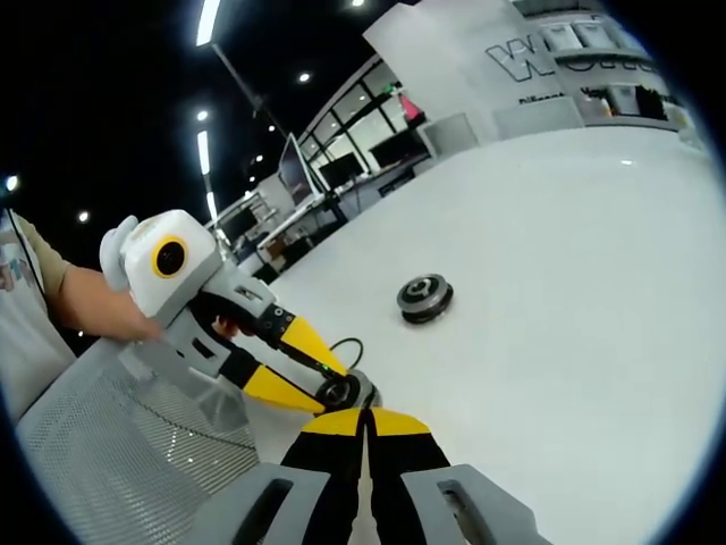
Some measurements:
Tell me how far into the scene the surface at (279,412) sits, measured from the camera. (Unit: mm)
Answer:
About 171 mm
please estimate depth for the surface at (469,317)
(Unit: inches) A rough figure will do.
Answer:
About 6 in
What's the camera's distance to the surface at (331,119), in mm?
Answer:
About 3232 mm
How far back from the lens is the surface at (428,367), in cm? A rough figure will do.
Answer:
About 14 cm
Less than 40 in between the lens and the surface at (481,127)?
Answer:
No
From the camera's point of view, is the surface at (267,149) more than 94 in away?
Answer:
Yes
